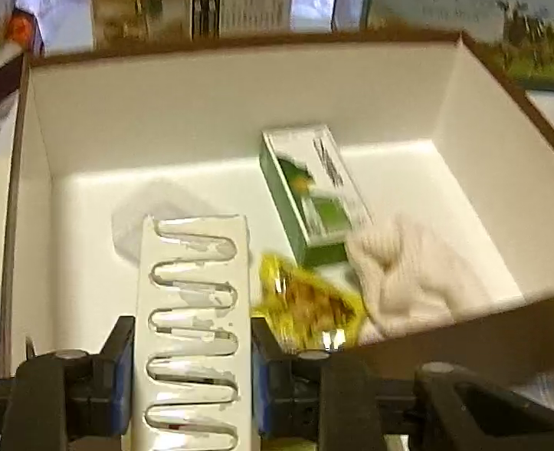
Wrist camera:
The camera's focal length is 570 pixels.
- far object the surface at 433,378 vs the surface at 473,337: the surface at 473,337
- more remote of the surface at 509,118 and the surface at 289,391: the surface at 509,118
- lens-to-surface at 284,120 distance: 18 inches
